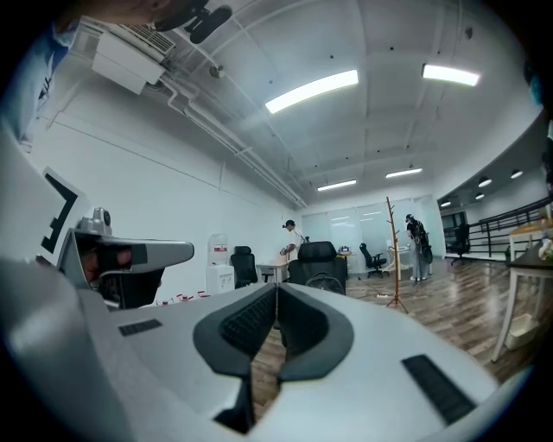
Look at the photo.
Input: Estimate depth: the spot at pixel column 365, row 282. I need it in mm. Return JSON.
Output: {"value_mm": 2739}
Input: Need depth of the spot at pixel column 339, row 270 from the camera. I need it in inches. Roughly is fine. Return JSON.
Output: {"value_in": 40}
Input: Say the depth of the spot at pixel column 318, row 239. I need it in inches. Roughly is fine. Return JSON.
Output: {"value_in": 182}
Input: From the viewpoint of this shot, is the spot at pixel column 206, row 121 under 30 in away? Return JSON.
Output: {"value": false}
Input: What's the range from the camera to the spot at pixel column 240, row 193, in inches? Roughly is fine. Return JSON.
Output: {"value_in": 101}
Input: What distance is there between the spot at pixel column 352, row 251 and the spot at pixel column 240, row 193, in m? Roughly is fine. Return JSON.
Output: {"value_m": 3.91}
